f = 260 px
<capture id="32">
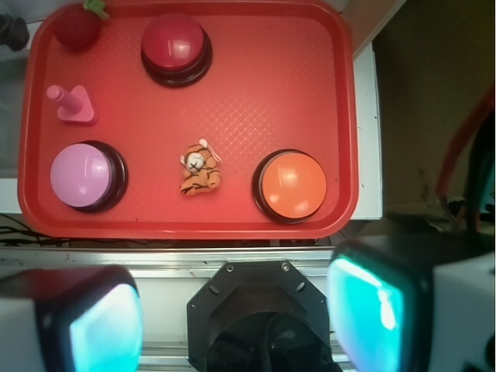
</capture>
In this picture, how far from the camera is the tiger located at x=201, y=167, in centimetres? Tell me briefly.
Roughly 28.3 cm.

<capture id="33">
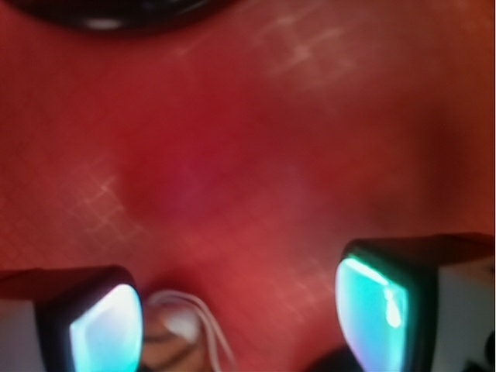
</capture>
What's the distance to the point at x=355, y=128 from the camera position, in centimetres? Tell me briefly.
Close to 8.0 cm.

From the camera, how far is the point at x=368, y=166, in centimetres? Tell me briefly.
Depth: 8.4 cm.

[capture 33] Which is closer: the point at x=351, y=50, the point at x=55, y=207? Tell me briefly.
The point at x=351, y=50 is the nearer one.

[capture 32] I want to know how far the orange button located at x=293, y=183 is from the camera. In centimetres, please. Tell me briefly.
Roughly 27.7 cm.

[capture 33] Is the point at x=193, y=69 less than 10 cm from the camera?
Yes.

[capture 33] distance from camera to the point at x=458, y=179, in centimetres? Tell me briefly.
8.4 cm.

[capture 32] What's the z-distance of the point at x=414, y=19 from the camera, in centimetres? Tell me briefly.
Around 28.7 cm.

